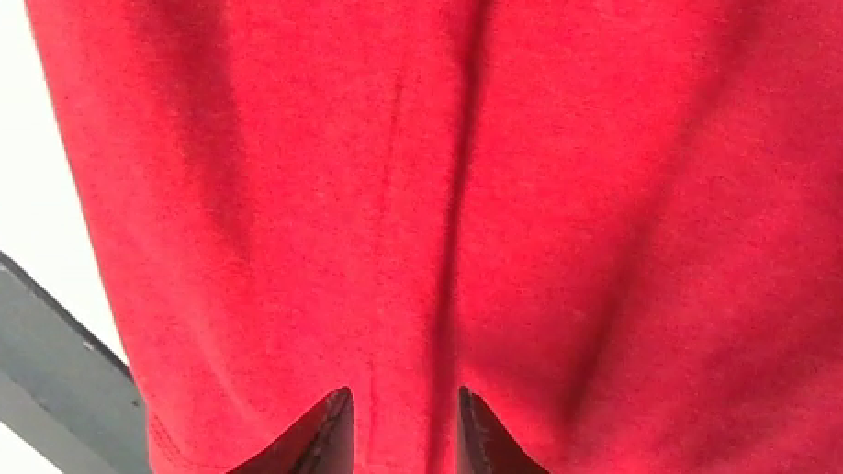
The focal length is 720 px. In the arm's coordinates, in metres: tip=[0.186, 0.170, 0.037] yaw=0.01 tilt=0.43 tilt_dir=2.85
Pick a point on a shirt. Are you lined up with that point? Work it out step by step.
Shirt: pixel (652, 158)
Going straight down, the gripper lands at: (441, 345)
Error right in the image ≈ 0.036 m
Error up in the image ≈ 0.053 m
Image right, in the arm's axes = (cos(yaw), sin(yaw)) = (cos(0.01), sin(0.01)) = (1.000, 0.010)
Image up, in the arm's axes = (-sin(yaw), cos(yaw)) = (-0.010, 1.000)
Move = error right · image right + error up · image up = 0.036 · (1.000, 0.010) + 0.053 · (-0.010, 1.000) = (0.035, 0.053) m
Goal = tip + move = (0.186, 0.170) + (0.035, 0.053) = (0.221, 0.223) m
Distance to move = √(0.035² + 0.053²) = 0.064 m
Lined up (within 0.02 m)? 0.064 ≥ 0.02, so no
